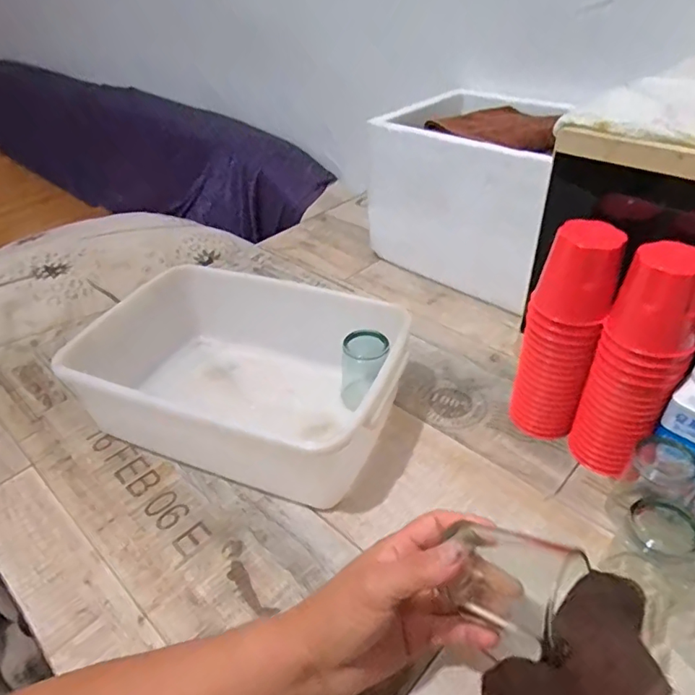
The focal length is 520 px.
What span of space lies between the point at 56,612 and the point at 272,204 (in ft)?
3.036

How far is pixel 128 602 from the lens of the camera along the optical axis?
407 mm

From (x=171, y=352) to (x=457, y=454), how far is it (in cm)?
33.9

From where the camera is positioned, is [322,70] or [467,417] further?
[322,70]

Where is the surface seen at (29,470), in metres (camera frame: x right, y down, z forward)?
(-0.311, 0.120, 0.512)

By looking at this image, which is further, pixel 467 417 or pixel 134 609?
pixel 467 417

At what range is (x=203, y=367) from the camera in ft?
2.042

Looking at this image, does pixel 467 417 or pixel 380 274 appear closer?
pixel 467 417

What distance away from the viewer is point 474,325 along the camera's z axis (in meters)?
0.670

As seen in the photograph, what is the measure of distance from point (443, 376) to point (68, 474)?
397 millimetres

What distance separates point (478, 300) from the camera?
2.370 ft

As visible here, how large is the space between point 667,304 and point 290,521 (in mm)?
343

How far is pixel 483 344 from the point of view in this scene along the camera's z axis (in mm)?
639

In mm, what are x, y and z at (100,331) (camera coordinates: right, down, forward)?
(-251, -17, 533)

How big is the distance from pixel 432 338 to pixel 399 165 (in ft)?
0.789

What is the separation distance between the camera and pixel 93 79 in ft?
5.061

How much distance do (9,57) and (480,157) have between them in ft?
5.127

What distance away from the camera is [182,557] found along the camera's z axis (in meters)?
0.435

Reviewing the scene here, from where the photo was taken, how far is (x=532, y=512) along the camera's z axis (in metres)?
0.455

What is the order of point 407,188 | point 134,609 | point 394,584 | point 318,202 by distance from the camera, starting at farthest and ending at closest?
point 318,202 → point 407,188 → point 134,609 → point 394,584

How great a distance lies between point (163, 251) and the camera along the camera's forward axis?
37.15 inches

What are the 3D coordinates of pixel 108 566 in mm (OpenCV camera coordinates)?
(-196, 180, 430)

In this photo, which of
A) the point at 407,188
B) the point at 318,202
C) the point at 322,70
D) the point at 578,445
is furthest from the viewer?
the point at 322,70
